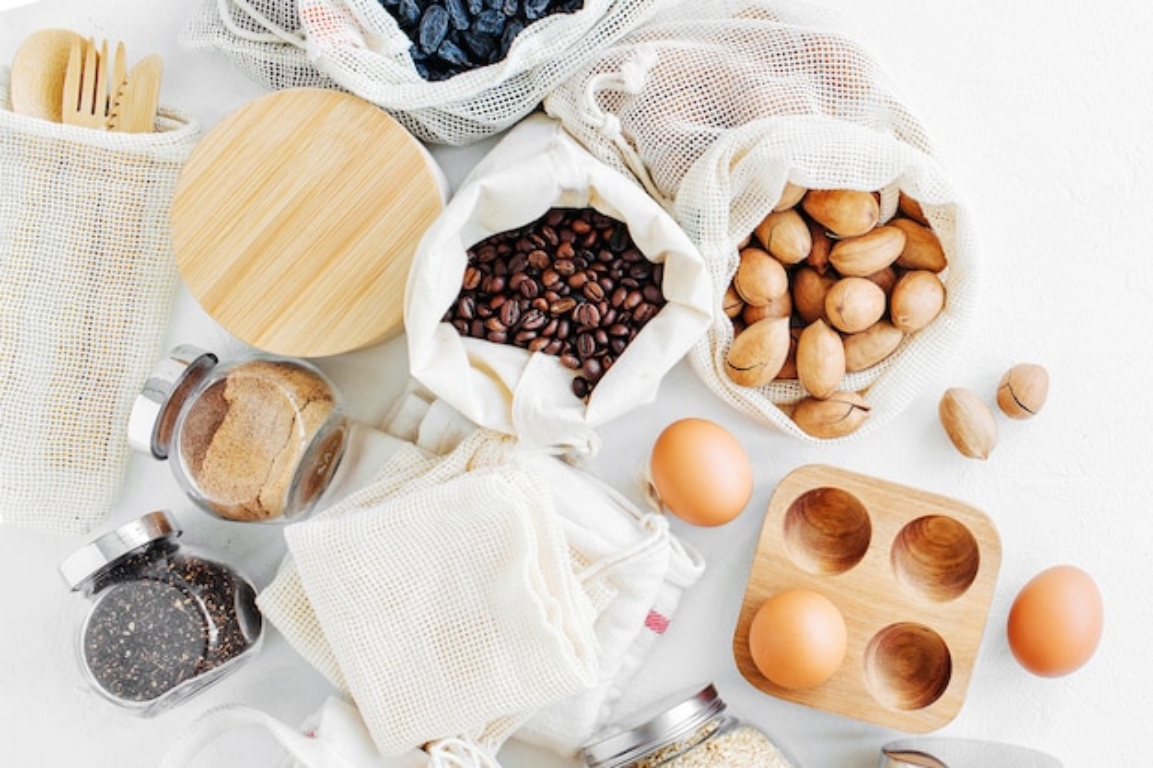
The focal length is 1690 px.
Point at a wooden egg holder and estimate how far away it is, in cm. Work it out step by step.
Pixel: (879, 592)
Edge pixels: (800, 468), (955, 715)
Span in pixels = sqrt((955 - 800)^2 + (715 - 468)^2) = 292 px
True span: about 13.6 cm
Distance from the camera = focal length * true span / span in pixels = 1690 * 13.6 / 292 = 78.7 cm
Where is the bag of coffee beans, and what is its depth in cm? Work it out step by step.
Pixel: (549, 291)
Edge pixels: (524, 442), (575, 144)
Span in pixels = sqrt((575 - 524)^2 + (442 - 144)^2) = 302 px
True span: about 13.8 cm
Distance from the camera = focal length * true span / span in pixels = 1690 * 13.8 / 302 = 77.2 cm
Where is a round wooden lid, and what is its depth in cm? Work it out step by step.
Pixel: (304, 221)
Edge pixels: (242, 339), (369, 104)
Span in pixels = sqrt((369 - 242)^2 + (339 - 104)^2) = 267 px
True span: about 12.4 cm
Distance from the camera = focal length * true span / span in pixels = 1690 * 12.4 / 267 = 78.5 cm
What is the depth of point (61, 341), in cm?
81.2
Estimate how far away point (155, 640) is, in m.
0.760
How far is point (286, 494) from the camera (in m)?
0.780
